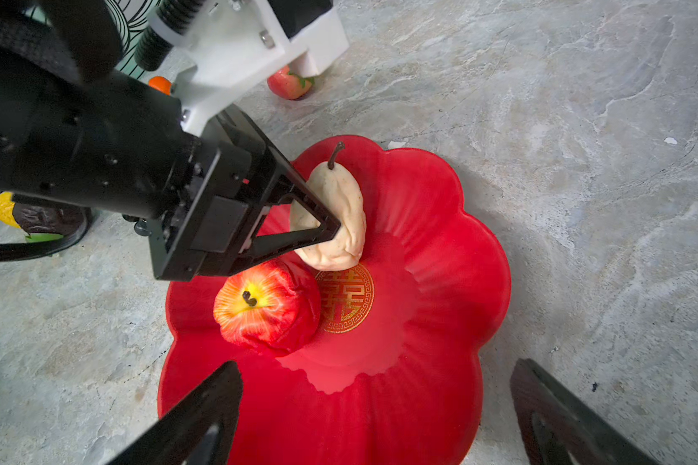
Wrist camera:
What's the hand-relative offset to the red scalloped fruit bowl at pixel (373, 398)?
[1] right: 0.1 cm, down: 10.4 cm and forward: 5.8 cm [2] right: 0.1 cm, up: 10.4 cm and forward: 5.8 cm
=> [1]
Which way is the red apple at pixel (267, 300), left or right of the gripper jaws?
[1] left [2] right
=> [1]
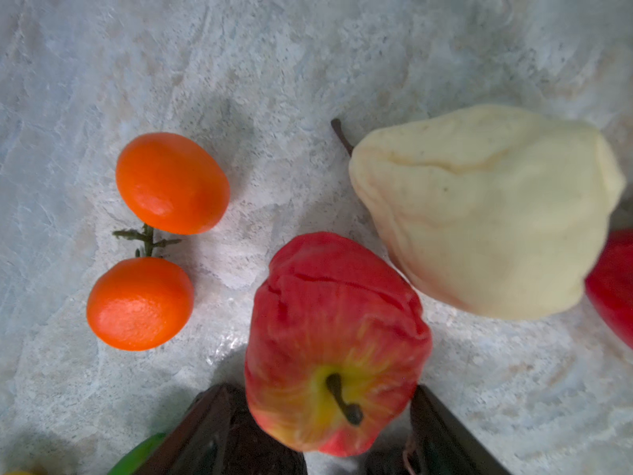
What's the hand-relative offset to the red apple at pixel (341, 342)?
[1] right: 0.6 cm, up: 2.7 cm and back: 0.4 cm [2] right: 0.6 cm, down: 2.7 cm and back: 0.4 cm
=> [1]
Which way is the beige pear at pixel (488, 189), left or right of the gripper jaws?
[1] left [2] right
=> [2]
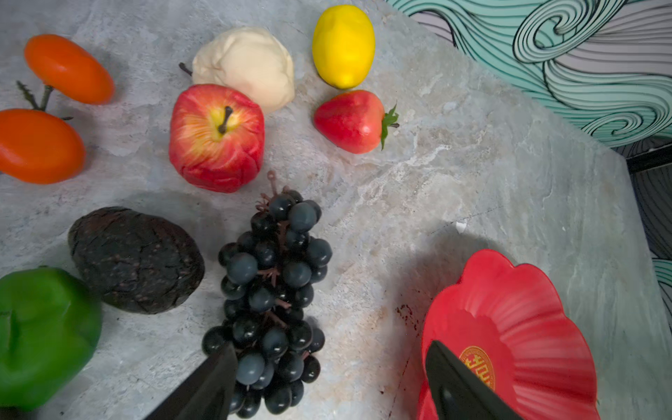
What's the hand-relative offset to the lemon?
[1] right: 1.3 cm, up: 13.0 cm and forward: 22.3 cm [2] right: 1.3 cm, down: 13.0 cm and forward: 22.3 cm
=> [1]
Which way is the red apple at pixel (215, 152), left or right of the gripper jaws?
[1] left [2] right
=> [1]
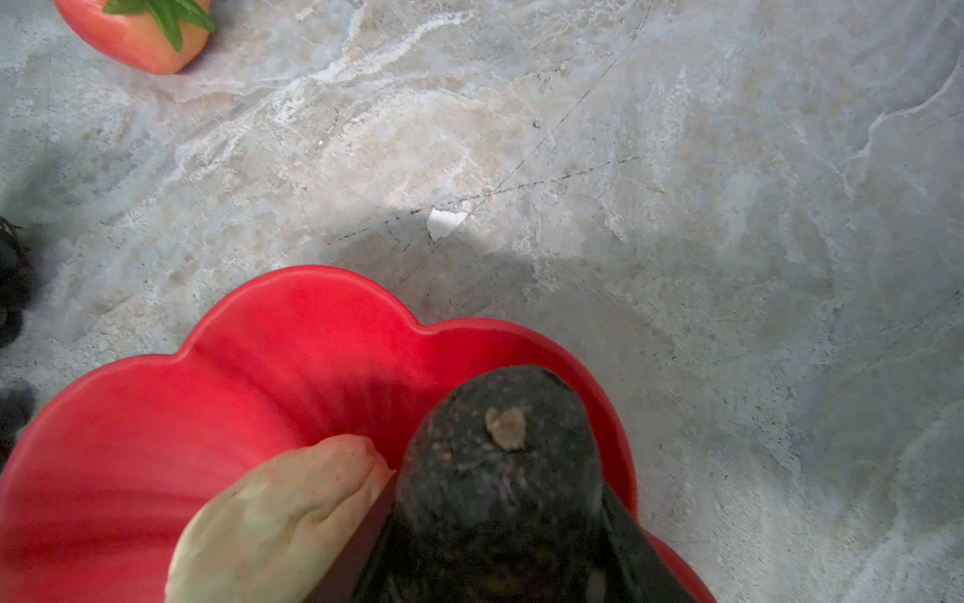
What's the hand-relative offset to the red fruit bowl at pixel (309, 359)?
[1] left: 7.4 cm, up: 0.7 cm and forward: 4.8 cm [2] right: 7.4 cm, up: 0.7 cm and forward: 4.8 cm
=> [1]
